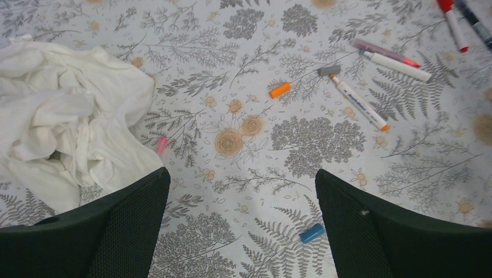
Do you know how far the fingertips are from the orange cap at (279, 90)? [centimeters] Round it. 24 cm
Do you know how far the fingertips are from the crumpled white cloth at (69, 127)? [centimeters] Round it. 25 cm
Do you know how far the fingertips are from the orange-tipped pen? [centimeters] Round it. 27 cm
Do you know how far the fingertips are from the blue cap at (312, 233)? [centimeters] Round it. 21 cm
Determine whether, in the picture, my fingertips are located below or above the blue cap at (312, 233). above
